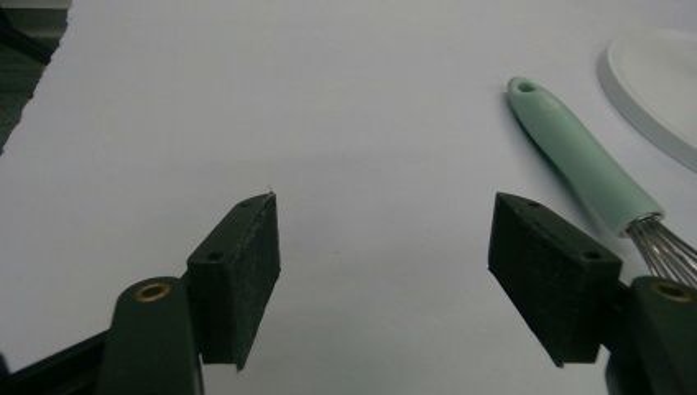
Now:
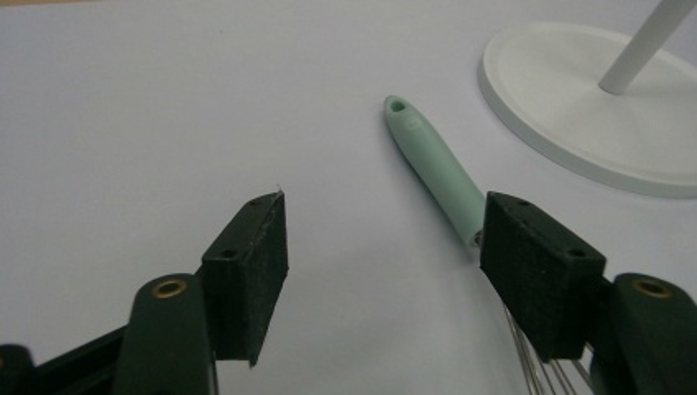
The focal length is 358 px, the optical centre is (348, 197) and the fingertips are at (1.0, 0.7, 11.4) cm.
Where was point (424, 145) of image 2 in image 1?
[563, 127]
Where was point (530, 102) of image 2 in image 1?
[659, 103]
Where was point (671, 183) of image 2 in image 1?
out of view
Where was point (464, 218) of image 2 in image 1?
[612, 204]
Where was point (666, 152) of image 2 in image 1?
out of view
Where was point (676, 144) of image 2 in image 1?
out of view
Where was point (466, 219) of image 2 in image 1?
[615, 206]
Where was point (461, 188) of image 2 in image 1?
[609, 174]
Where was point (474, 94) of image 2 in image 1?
[595, 88]
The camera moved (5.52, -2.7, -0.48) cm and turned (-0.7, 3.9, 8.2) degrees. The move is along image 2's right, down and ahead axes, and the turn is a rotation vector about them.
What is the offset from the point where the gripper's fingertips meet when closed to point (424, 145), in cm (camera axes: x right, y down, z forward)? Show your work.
Same point in image 1: (563, 127)
Lens distortion: small
With the camera's turn undone = (563, 127) rotated by (0.7, -3.9, -8.2) degrees = (520, 98)
Parallax in x = 520 - 424 = 96 px
Pixels from centre = 520 - 348 = 172 px
Depth = (focal length · move right - pixels from centre · move ahead) / parallax = (358 · 5.52 - 172 · (-0.48)) / 96 = (1976.16 - (-82.56)) / 96 = 2058.72 / 96 = 21.4 cm
Right of the camera = (x - centre x) · depth / focal length = (424 - 348) · 21.4 / 358 = 4.5 cm
Down from the camera = (y - centre y) · depth / focal length = (145 - 197) · 21.4 / 358 = -3.1 cm
From the fingertips = (right, down, depth) - fingertips = (4.5, -3.1, 21.4) - (1.0, 0.7, 11.4) = (3.5, -3.8, 10.0) cm
Between the fingers? no
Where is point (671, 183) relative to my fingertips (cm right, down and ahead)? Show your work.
Same point in image 1: out of view, so can't triangulate
Depth by eye ≈ 22.7 cm
Right of the camera ≈ 20.7 cm
Down from the camera ≈ -0.9 cm
From the fingertips = (right, down, depth) - fingertips = (20.7, -0.9, 22.7) - (1.0, 0.7, 11.4) = (19.7, -1.6, 11.3) cm
Between the fingers? no
